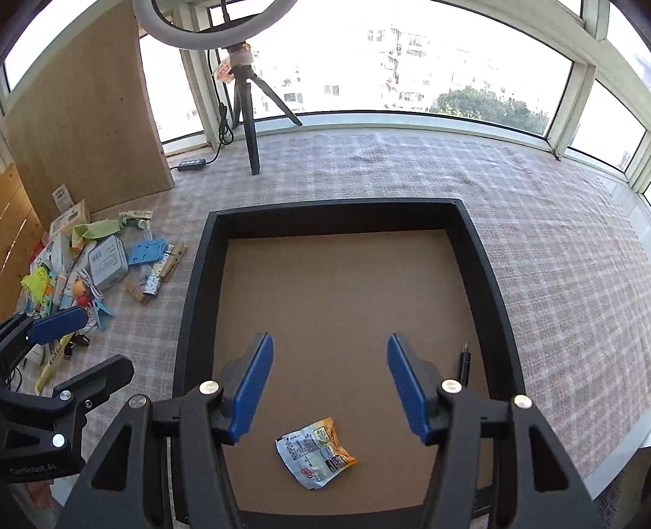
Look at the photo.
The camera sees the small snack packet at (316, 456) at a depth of 177 mm.
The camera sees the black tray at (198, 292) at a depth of 237 mm.
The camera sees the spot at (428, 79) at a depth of 407 mm.
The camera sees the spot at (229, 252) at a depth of 314 mm.
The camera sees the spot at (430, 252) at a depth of 300 mm.
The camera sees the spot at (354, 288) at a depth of 278 mm.
